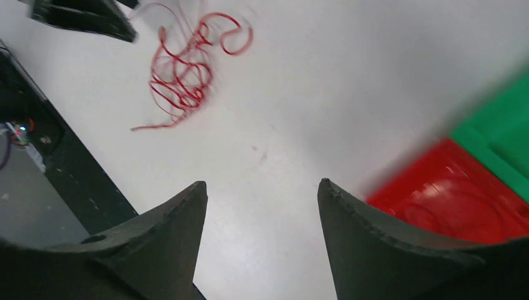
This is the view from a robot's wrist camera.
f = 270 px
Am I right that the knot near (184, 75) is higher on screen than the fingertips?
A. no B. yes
B. yes
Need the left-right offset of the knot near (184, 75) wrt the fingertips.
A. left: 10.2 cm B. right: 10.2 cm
A. left: 10.2 cm
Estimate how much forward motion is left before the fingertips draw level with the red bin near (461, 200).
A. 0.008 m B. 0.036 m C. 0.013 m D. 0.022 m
B. 0.036 m
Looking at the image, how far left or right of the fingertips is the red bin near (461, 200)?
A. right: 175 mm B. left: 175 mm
A. right: 175 mm
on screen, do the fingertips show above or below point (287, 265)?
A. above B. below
A. above
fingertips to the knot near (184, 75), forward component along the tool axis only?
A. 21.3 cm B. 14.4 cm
A. 21.3 cm
